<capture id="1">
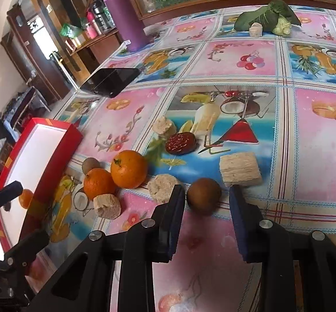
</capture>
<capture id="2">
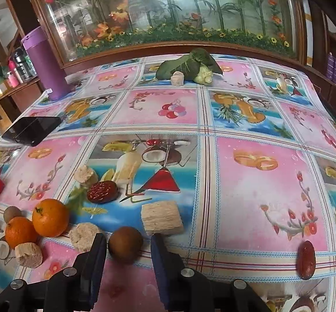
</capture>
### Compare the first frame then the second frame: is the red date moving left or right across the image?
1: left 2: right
1

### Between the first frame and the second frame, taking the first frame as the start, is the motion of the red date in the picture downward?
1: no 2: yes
2

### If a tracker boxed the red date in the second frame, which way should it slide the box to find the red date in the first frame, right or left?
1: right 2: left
1

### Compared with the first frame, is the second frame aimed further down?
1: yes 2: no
2

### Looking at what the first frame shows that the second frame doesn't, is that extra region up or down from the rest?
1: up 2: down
2

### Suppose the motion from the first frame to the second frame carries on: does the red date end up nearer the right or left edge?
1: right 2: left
2

